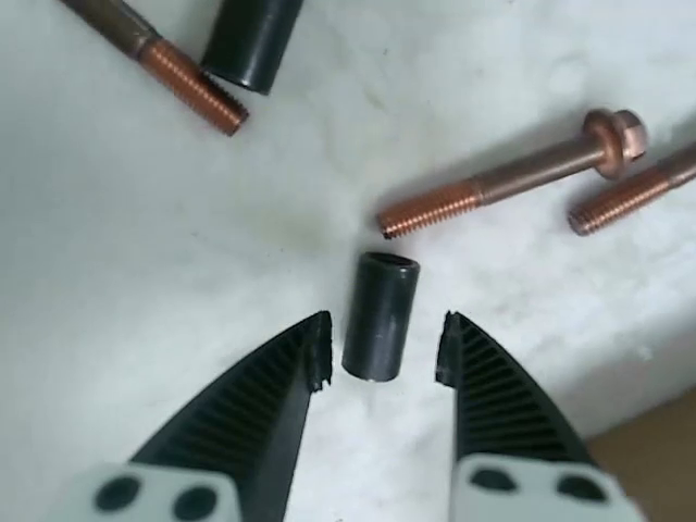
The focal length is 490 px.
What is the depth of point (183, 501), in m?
0.071
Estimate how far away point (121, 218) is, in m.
0.137
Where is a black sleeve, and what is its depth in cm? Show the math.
Location: (382, 286)
Endpoints: (366, 380), (391, 253)
Apparent size = sqrt((391 - 366)**2 + (380 - 253)**2) = 129 px
True size ~ 3.9 cm
Distance = focal length * true size / apparent size = 490 * 3.9 / 129 = 14.8 cm
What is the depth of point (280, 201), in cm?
14.2
